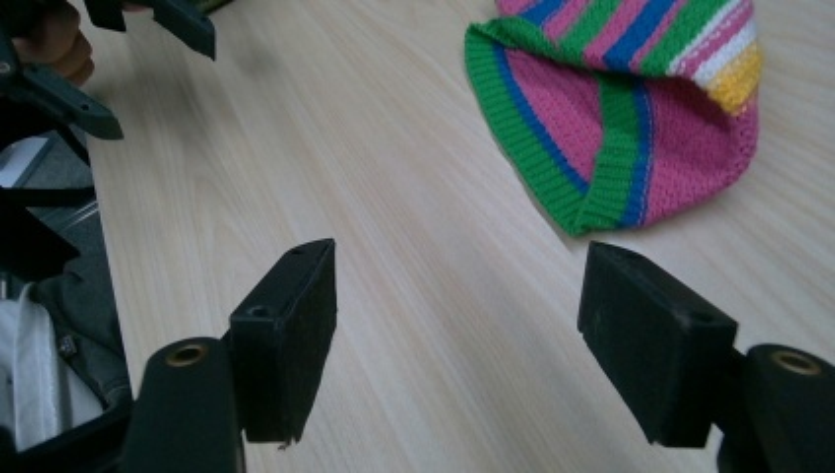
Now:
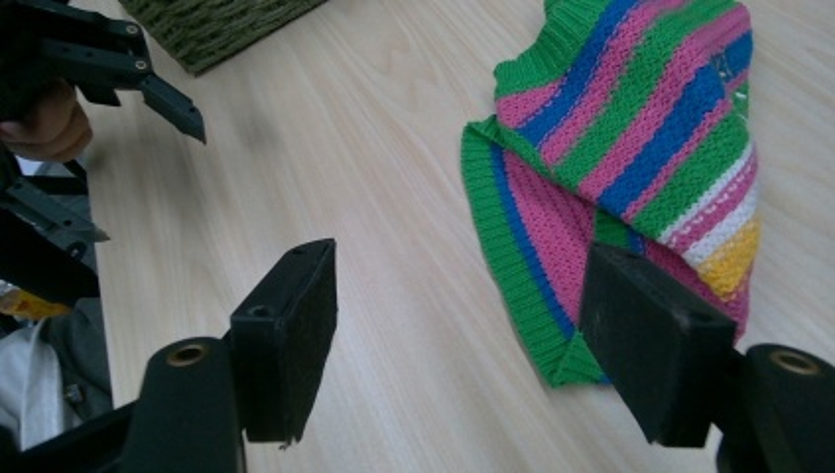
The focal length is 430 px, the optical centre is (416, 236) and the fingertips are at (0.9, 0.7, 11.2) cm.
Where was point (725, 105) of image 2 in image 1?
out of view
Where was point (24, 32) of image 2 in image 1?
out of view
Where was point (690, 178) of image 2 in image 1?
[692, 15]
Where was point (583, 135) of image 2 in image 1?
[585, 11]
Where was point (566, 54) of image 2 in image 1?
out of view
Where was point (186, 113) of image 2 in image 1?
[198, 21]
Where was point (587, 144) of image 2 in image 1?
[588, 17]
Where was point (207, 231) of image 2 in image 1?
[211, 150]
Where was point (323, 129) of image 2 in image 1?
[325, 52]
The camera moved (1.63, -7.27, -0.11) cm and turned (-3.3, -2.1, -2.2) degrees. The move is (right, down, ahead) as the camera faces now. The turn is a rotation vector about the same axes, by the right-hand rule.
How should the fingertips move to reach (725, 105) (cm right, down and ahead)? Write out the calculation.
Same point in image 1: out of view, so can't triangulate
Depth ≈ 16.7 cm
Right of the camera = (x - centre x) × depth / focal length = (725 - 416) × 16.7 / 430 = 12.0 cm
Down from the camera = (y - centre y) × depth / focal length = (105 - 236) × 16.7 / 430 = -5.1 cm
Offset = (right, down, depth) - fingertips = (12.0, -5.1, 16.7) - (0.9, 0.7, 11.2) = (11.1, -5.8, 5.5) cm
Would the fingertips close on that exact spot? no
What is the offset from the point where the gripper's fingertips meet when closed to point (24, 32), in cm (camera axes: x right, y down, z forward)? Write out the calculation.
Same point in image 1: out of view, so can't triangulate
Depth ≈ 21.9 cm
Right of the camera = (x - centre x) × depth / focal length = (24 - 416) × 21.9 / 430 = -20.0 cm
Down from the camera = (y - centre y) × depth / focal length = (32 - 236) × 21.9 / 430 = -10.4 cm
Offset = (right, down, depth) - fingertips = (-20.0, -10.4, 21.9) - (0.9, 0.7, 11.2) = (-20.9, -11.1, 10.7) cm
Would the fingertips close on that exact spot? no
